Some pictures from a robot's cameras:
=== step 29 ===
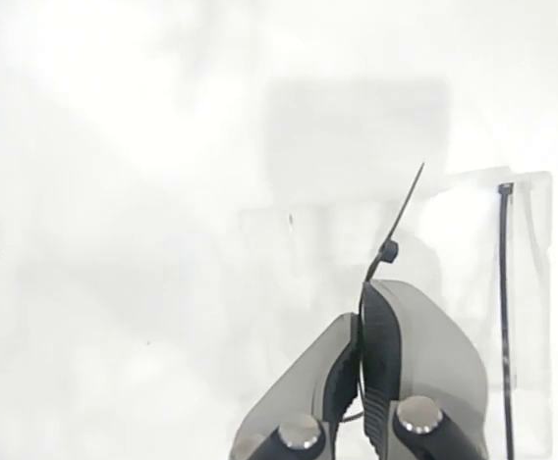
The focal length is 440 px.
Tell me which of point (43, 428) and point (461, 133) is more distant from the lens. Point (43, 428)
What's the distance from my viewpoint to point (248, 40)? Approx. 17.6cm
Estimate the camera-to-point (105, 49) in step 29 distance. Approx. 19.4cm
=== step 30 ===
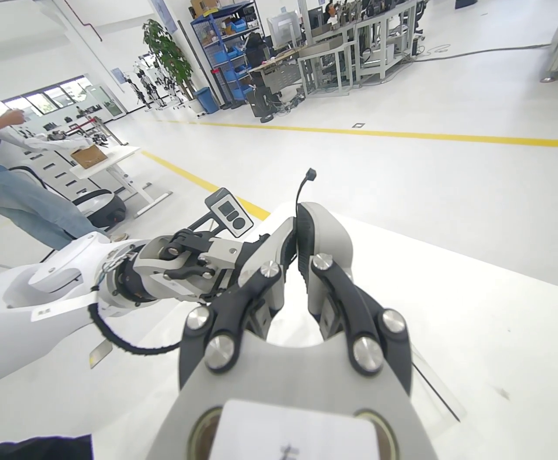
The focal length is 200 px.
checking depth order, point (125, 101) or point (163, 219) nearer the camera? Point (163, 219)
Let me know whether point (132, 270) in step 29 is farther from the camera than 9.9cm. Yes
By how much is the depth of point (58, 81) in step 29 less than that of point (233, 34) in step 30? 376.0cm
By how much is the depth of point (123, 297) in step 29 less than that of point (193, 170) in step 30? 258.0cm
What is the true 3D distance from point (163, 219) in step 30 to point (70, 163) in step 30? Approx. 158.2cm
